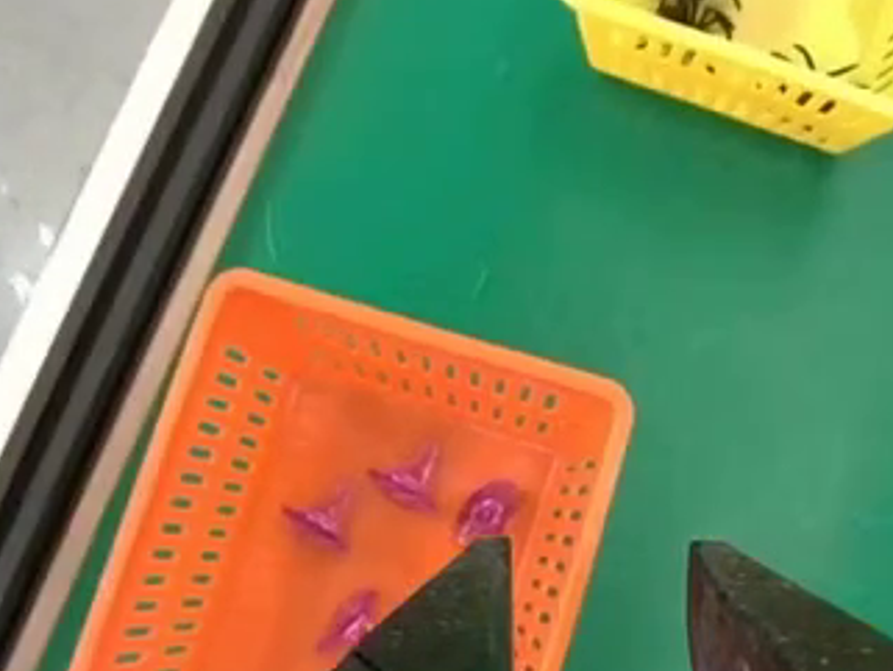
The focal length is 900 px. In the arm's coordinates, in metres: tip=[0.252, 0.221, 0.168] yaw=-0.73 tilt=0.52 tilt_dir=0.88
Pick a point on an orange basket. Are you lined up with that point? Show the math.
Orange basket: pixel (321, 538)
Going straight down, the gripper lands at: (578, 575)
Gap right in the picture ~ -0.075 m
Gap up in the picture ~ 0.011 m
Picture right, in the arm's axes = (cos(yaw), sin(yaw)) = (cos(-0.73), sin(-0.73)) = (0.745, -0.667)
Picture up, in the arm's axes = (-sin(yaw), cos(yaw)) = (0.667, 0.745)
Move = gap right * picture right + gap up * picture up = -0.075 * (0.745, -0.667) + 0.011 * (0.667, 0.745) = (-0.049, 0.058) m
New position = tip + move = (0.252, 0.221) + (-0.049, 0.058) = (0.203, 0.279) m
Distance to move = sqrt((-0.049)**2 + 0.058**2) = 0.076 m
Lined up (within 0.02 m)? 0.076 >= 0.02, so no
